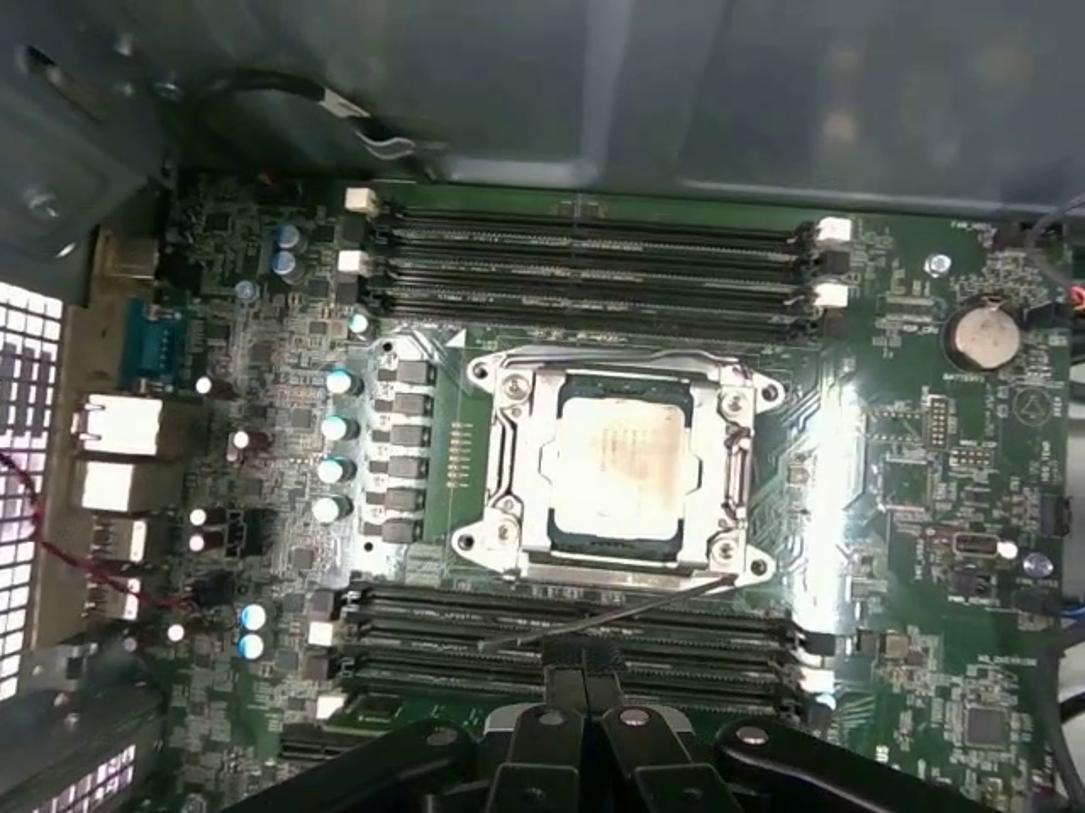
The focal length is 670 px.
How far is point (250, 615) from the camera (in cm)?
21.3
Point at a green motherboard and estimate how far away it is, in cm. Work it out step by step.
Location: (884, 351)
Endpoints: (189, 492), (1062, 492)
Apparent size = 1062 - 189 = 873 px
Physical size: about 28.7 cm
Depth = focal length * physical size / apparent size = 670 * 28.7 / 873 = 22.0 cm
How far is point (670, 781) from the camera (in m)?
0.09
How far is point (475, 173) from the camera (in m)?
0.23
